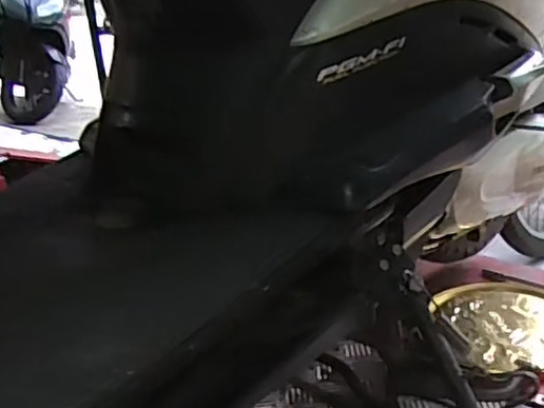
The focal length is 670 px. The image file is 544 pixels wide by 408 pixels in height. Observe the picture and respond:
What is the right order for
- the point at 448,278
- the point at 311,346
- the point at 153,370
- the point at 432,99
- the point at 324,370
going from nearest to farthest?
the point at 153,370 < the point at 311,346 < the point at 432,99 < the point at 324,370 < the point at 448,278

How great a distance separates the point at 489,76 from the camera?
0.71m

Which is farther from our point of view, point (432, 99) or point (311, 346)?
point (432, 99)

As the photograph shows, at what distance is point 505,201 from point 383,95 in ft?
1.15

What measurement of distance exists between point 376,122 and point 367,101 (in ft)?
0.07

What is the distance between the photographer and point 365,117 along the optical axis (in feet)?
2.08

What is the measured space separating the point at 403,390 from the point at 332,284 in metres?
0.32

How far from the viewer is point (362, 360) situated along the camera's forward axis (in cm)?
98.2

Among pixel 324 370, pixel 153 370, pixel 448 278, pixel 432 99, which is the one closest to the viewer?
pixel 153 370

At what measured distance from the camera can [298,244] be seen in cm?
62.7

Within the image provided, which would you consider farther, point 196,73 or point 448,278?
point 448,278

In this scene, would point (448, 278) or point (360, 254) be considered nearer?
point (360, 254)

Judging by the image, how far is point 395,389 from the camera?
86.5 cm

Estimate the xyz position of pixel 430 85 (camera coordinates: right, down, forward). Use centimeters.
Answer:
(15.8, -11.8, 66.0)

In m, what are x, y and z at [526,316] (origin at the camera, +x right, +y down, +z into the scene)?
(0.406, 0.180, 1.047)

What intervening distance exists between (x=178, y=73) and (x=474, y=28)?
30.6cm

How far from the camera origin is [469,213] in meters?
0.87

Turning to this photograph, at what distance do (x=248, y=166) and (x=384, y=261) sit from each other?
0.16 meters

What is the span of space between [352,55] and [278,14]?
0.08m

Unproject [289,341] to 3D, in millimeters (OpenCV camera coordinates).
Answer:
(15, 114, 559)

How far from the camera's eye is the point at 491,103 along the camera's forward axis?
2.210 feet

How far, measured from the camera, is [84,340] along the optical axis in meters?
0.52

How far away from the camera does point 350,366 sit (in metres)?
0.97
